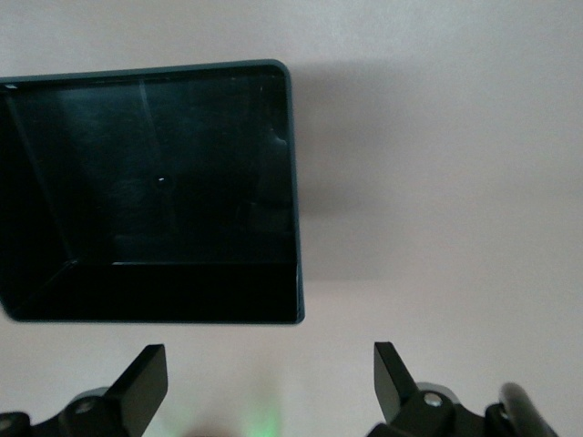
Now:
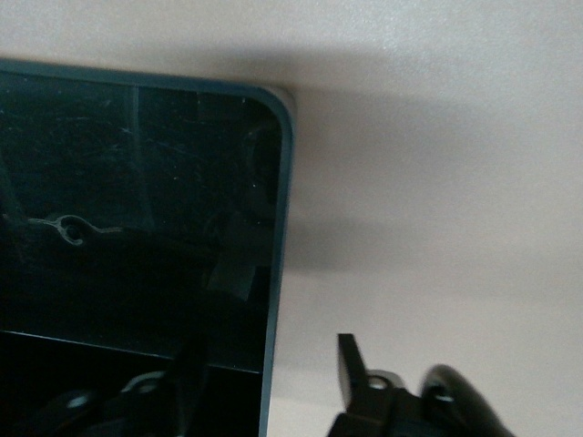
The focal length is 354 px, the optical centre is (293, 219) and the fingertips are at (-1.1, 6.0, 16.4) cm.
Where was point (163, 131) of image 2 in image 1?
[214, 104]
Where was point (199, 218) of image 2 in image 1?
[241, 156]
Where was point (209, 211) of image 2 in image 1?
[246, 151]
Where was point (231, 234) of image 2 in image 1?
[261, 162]
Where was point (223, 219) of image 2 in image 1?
[255, 155]
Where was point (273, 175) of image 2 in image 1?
[283, 115]
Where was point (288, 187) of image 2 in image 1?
[296, 121]
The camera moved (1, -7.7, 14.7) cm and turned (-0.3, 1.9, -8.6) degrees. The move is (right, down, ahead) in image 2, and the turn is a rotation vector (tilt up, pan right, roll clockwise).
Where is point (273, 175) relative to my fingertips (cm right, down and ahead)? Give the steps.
Same point in image 1: (283, 115)
Lens distortion: small
Corrected for the turn = (283, 115) rotated by (0.3, -1.9, 8.6) degrees = (287, 112)
Shift in y = 112 − 175 = -63 px
Pixels from centre = 112 − 219 = -107 px
Depth = (focal length × move down − pixels from centre × move ahead) / shift = (354 × (-7.7) − (-107) × 14.7) / (-63) = (-2725.8 − (-1572.9)) / (-63) = -1152.9 / (-63) = 18.3 cm
Right of the camera = (x − centre x) × depth / focal length = (273 − 293) × 18.3 / 354 = -1.0 cm
Down from the camera = (y − centre y) × depth / focal length = (175 − 219) × 18.3 / 354 = -2.3 cm
Offset = (right, down, depth) − fingertips = (-1.0, -2.3, 18.3) − (-1.1, 6.0, 16.4) = (0.1, -8.3, 1.9) cm
Is that point where the fingertips would close? no
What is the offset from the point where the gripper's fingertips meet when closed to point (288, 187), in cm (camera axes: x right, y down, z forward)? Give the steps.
Same point in image 1: (296, 121)
Lens distortion: small
Corrected for the turn = (296, 121) rotated by (0.3, -1.9, 8.6) degrees = (299, 120)
Shift in y = 120 − 187 = -67 px
Pixels from centre = 120 − 219 = -99 px
Depth = (focal length × move down − pixels from centre × move ahead) / shift = (354 × (-7.7) − (-99) × 14.7) / (-67) = (-2725.8 − (-1455.3)) / (-67) = -1270.5 / (-67) = 19.0 cm
Right of the camera = (x − centre x) × depth / focal length = (288 − 293) × 19.0 / 354 = -0.3 cm
Down from the camera = (y − centre y) × depth / focal length = (187 − 219) × 19.0 / 354 = -1.7 cm
Offset = (right, down, depth) − fingertips = (-0.3, -1.7, 19.0) − (-1.1, 6.0, 16.4) = (0.8, -7.7, 2.6) cm
Is that point where the fingertips would close? no
